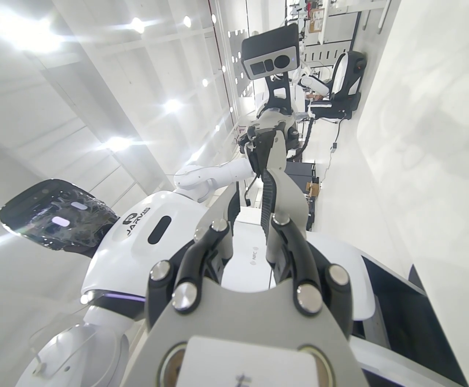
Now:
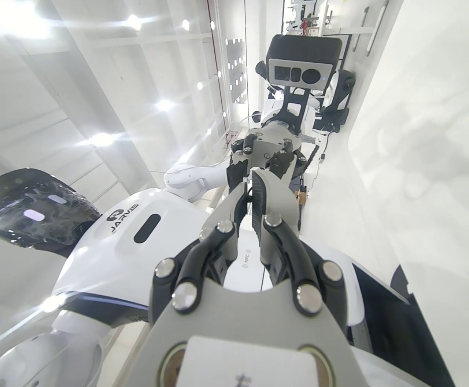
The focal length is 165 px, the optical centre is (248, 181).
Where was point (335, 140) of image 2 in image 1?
[347, 127]
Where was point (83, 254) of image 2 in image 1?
[104, 255]
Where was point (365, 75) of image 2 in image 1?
[377, 54]
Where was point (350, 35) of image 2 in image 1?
[359, 12]
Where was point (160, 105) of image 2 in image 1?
[168, 105]
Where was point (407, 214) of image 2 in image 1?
[418, 208]
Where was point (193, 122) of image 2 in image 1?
[201, 120]
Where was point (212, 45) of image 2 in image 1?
[214, 40]
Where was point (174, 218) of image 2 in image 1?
[184, 219]
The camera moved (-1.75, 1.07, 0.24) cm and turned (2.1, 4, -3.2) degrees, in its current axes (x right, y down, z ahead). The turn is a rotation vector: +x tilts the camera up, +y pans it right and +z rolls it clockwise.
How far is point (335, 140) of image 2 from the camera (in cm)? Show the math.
Same point in image 1: (347, 127)
Lens distortion: small
Without the rotation = (347, 127) rotated by (-2.1, -4, 3.2) degrees = (334, 141)
Shift in x = 334 - 335 = -1 px, too small to triangulate
Depth by eye ≈ 280.6 cm
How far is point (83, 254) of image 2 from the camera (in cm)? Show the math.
Same point in image 1: (104, 255)
Lens distortion: small
Without the rotation = (104, 255) rotated by (-2.1, -4, 3.2) degrees = (75, 259)
Shift in x = 75 - 83 = -8 px, too small to triangulate
Depth by eye ≈ 31.8 cm
